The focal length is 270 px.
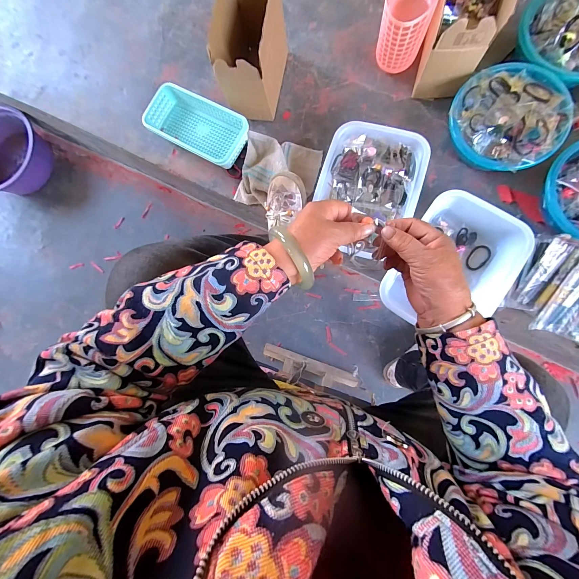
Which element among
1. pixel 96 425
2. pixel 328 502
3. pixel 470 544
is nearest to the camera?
pixel 470 544

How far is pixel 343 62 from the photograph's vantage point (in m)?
0.695

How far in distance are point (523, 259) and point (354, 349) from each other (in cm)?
45.7

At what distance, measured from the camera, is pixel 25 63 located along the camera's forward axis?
0.806 meters

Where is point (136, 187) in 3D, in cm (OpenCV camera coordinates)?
(-52.2, -35.1, 92.9)

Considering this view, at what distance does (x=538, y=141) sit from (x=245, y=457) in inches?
29.45

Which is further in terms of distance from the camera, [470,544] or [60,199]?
[60,199]

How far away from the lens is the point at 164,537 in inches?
6.21

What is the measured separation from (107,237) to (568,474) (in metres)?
1.162

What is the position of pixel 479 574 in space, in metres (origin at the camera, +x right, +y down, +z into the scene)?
(0.083, 0.125, 0.119)

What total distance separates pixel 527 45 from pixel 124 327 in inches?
36.22

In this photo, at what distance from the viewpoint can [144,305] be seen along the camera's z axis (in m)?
0.258

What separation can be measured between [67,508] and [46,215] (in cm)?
115.4

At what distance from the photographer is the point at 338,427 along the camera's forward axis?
0.252 meters

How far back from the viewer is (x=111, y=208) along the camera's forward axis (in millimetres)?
927

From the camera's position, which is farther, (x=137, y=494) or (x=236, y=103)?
(x=236, y=103)

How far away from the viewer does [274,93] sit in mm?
681

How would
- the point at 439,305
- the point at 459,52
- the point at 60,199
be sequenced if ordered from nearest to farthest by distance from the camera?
the point at 439,305 < the point at 459,52 < the point at 60,199

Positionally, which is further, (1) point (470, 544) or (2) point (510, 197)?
(2) point (510, 197)

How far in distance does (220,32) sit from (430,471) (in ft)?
2.624

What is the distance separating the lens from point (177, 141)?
0.699m

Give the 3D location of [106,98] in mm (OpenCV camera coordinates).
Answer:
(-516, -538, 764)

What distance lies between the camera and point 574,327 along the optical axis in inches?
20.22
